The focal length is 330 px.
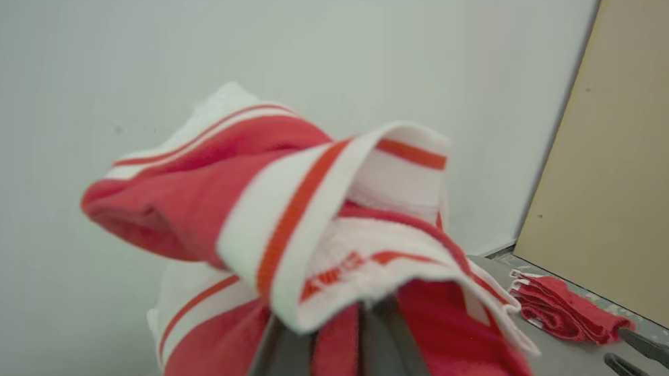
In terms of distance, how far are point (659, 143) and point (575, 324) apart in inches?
40.04

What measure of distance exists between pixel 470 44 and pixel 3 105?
0.918m

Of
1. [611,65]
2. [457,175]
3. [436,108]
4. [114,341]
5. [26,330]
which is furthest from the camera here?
[611,65]

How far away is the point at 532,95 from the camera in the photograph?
1112 millimetres

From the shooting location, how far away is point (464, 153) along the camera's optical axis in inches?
39.34

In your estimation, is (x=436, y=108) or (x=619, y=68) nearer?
(x=436, y=108)

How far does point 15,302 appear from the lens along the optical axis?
44.5cm

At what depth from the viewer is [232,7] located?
0.500 m

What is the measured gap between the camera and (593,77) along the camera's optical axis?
3.906ft

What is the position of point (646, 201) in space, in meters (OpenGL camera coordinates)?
(1.077, -0.047, -1.131)

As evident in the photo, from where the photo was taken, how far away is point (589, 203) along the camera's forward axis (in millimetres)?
1245

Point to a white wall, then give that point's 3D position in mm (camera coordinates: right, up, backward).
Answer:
(31, 65), at (-370, 151, -384)

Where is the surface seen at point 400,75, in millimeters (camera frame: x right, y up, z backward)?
(146, 250, -745)

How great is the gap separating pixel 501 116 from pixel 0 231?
118.9 centimetres

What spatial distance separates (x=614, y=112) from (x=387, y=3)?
1014 millimetres

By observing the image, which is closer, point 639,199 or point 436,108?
point 436,108

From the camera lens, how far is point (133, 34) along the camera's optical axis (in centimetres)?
43.8

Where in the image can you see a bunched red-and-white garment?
[273,186]

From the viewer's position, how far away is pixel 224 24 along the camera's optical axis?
0.501 meters
